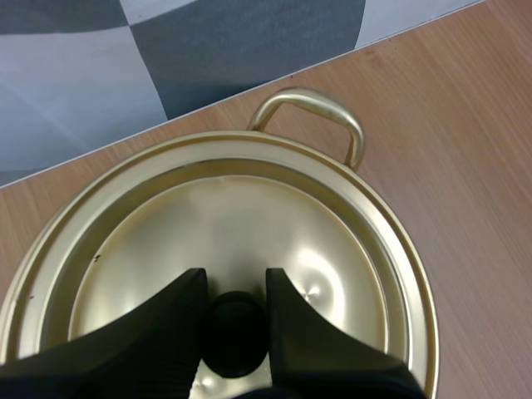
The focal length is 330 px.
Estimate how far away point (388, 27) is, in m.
0.26
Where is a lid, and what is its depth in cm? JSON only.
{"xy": [235, 204], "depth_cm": 14.8}
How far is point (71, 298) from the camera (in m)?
0.13
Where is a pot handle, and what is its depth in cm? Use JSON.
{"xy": [311, 100], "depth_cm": 14.0}
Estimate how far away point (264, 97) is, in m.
0.24
